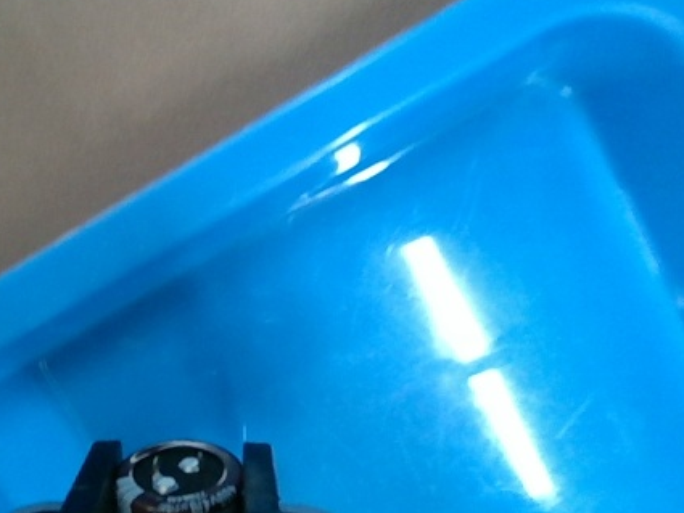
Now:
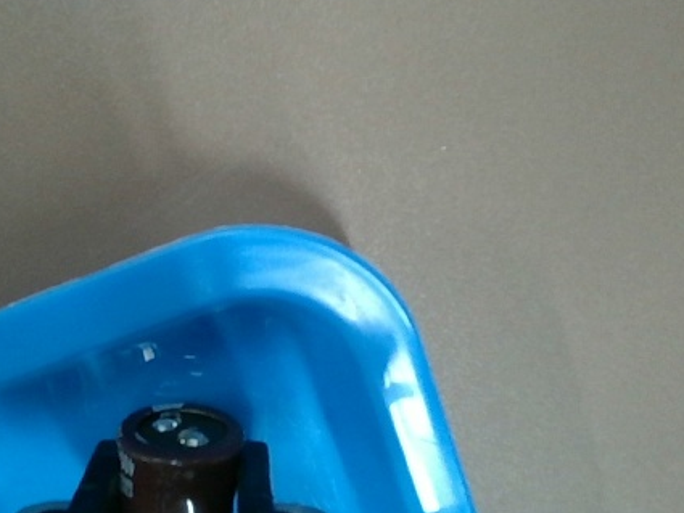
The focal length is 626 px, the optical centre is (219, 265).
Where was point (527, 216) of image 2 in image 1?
out of view
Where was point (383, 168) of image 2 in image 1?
out of view
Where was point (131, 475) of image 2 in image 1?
moved
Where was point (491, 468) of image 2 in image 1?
out of view
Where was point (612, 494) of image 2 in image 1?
out of view
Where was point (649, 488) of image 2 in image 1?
out of view
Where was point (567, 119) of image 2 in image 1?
out of view
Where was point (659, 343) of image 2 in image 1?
out of view
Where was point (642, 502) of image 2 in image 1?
out of view
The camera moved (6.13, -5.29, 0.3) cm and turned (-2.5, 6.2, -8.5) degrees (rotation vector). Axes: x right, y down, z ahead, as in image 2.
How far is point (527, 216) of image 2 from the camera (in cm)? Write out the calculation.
Match in image 1: out of view, so can't triangulate
Depth ≈ 15.3 cm
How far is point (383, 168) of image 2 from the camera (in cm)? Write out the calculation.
Match in image 1: out of view, so can't triangulate
Depth ≈ 14.9 cm
